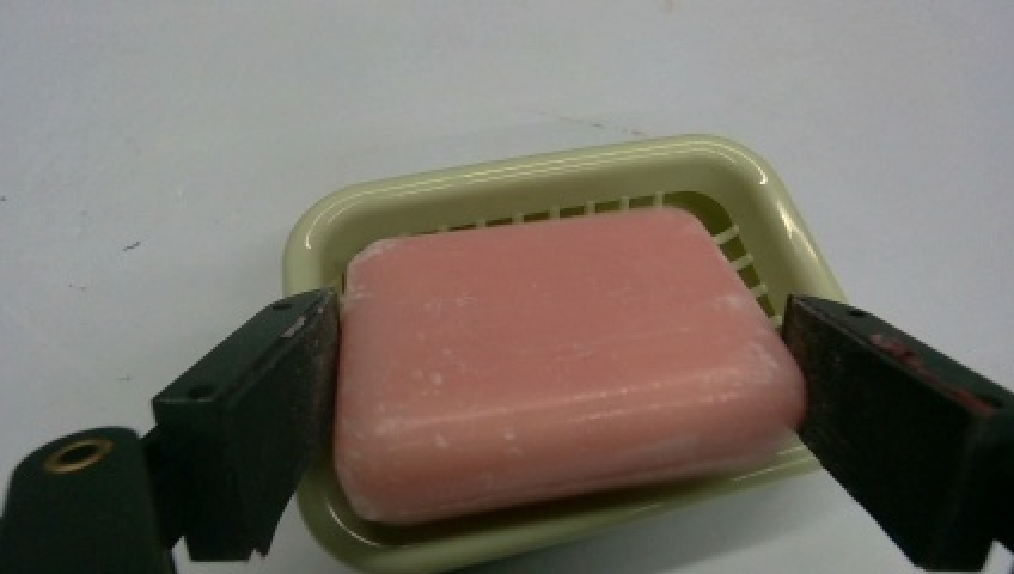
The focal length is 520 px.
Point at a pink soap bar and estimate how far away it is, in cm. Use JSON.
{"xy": [649, 393], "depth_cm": 7.9}
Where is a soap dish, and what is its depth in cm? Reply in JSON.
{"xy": [699, 173], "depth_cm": 13.6}
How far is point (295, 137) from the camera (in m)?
0.169
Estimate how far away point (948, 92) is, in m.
0.194
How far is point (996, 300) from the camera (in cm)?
15.5
